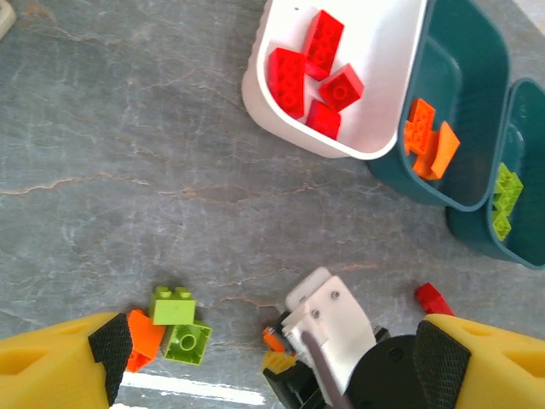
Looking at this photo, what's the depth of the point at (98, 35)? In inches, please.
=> 10.8in
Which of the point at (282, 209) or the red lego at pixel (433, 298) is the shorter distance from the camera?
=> the point at (282, 209)
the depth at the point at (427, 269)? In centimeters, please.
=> 43.7cm
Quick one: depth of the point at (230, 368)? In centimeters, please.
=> 31.3cm
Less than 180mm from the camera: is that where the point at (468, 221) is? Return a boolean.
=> false
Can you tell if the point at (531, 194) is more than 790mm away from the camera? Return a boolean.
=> false
